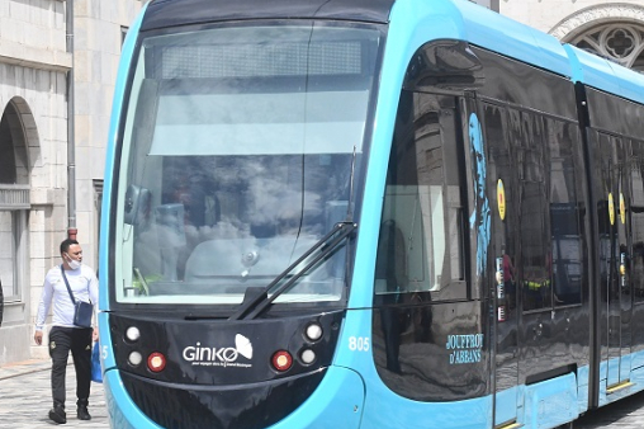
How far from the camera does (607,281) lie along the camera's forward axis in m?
16.1

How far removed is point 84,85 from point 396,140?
16.8m

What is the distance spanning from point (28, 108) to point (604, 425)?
1197 centimetres

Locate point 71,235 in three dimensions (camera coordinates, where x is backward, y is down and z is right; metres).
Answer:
(-26.42, 0.27, -3.24)

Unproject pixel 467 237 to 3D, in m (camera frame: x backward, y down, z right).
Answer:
(-12.22, 0.14, 0.87)

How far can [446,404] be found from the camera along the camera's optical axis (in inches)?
470

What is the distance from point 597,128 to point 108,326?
5.80 m

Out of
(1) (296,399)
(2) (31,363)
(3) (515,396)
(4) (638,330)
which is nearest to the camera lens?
(1) (296,399)

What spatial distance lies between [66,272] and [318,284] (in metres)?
7.03

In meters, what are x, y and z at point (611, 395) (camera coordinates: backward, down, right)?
(-16.15, 1.43, 2.29)

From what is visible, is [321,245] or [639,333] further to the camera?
[639,333]

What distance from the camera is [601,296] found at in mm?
15865

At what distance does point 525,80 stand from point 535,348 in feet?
6.02

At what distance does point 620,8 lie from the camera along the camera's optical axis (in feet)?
200

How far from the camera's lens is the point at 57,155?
27133 mm

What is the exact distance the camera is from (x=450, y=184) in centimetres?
1205

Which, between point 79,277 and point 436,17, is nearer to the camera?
point 436,17

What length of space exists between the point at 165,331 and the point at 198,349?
0.81 feet

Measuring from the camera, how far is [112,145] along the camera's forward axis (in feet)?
38.9

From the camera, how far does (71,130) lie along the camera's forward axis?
2744 centimetres

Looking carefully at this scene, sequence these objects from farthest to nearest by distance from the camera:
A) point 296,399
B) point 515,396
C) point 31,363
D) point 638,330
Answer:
1. point 31,363
2. point 638,330
3. point 515,396
4. point 296,399

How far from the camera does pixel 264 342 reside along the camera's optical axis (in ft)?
36.2

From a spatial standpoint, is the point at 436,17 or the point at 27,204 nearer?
the point at 436,17
